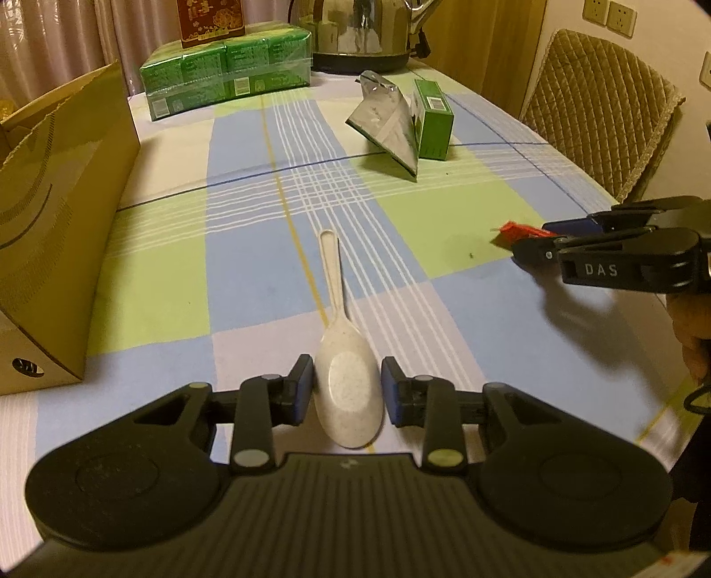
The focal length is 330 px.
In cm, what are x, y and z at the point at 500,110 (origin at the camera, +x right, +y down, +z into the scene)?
(25.2, -28.7, 45.7)

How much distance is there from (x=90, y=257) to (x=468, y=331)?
288 mm

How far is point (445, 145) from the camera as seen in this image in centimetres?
32.0

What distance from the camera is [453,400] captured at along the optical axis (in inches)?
3.39

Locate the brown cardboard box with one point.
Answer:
[58,222]

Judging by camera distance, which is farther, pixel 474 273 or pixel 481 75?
pixel 481 75

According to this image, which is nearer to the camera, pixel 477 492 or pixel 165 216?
pixel 477 492

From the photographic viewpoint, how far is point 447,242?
9.85 inches

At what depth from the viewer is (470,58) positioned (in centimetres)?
71.4

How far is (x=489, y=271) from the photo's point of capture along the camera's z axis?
232 mm

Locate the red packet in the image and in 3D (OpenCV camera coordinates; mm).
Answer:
[510,230], at (126, -40, 234)

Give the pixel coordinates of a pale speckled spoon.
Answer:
[349,391]

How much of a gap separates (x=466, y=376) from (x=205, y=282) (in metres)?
0.181

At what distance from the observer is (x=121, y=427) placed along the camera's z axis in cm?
6.0

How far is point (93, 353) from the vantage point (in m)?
0.173

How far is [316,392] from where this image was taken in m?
0.148

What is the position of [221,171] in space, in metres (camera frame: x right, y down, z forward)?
(-0.131, -0.114, 0.310)

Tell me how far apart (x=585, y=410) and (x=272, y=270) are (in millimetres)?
233

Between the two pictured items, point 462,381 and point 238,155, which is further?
point 238,155

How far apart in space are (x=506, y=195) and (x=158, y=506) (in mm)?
345
